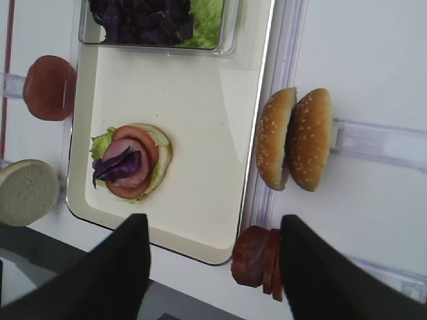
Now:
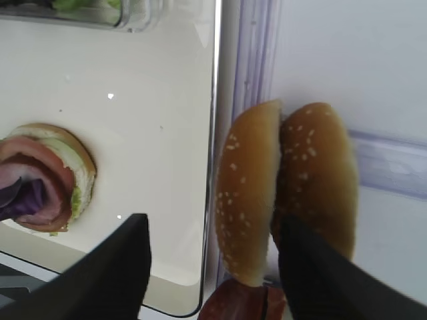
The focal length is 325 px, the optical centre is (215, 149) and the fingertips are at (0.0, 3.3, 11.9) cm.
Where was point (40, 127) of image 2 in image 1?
[142, 124]
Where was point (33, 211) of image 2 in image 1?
[130, 172]
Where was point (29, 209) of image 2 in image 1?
[129, 169]
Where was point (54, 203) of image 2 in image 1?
[143, 169]
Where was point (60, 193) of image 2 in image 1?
[149, 163]
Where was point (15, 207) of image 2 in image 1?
[120, 167]
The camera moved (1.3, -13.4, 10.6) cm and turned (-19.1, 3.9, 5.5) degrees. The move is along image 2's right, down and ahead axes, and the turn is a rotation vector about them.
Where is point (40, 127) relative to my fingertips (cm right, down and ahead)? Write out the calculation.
Same point in image 1: (142, 124)
Lens distortion: small
With the camera's turn undone = (142, 124) rotated by (19.1, -3.9, -5.5) degrees = (103, 16)
Shift in y = 16 - 127 = -111 px
Pixels from centre = 16 - 149 = -133 px
Depth = (focal length * move down - pixels from centre * move ahead) / shift = (325 * (-13.4) - (-133) * 10.6) / (-111) = (-4355 - (-1409.8)) / (-111) = -2945.2 / (-111) = 26.5 cm
Right of the camera = (x - centre x) * depth / focal length = (40 - 215) * 26.5 / 325 = -14.3 cm
Down from the camera = (y - centre y) * depth / focal length = (127 - 149) * 26.5 / 325 = -1.8 cm
Offset = (right, down, depth) - fingertips = (-14.3, -1.8, 26.5) - (0.0, 3.3, 11.9) = (-14.3, -5.1, 14.6) cm
Between the fingers? no
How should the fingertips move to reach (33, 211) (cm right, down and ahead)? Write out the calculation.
Same point in image 1: (130, 172)
Lens distortion: small
With the camera's turn undone = (130, 172) rotated by (19.1, -3.9, -5.5) degrees = (100, 71)
Shift in y = 71 - 211 = -140 px
Pixels from centre = 71 - 149 = -78 px
Depth = (focal length * move down - pixels from centre * move ahead) / shift = (325 * (-13.4) - (-78) * 10.6) / (-140) = (-4355 - (-826.8)) / (-140) = -3528.2 / (-140) = 25.2 cm
Right of the camera: about -14.0 cm
Down from the camera: about 4.7 cm
Offset = (right, down, depth) - fingertips = (-14.0, 4.7, 25.2) - (0.0, 3.3, 11.9) = (-14.0, 1.4, 13.3) cm
Between the fingers? no
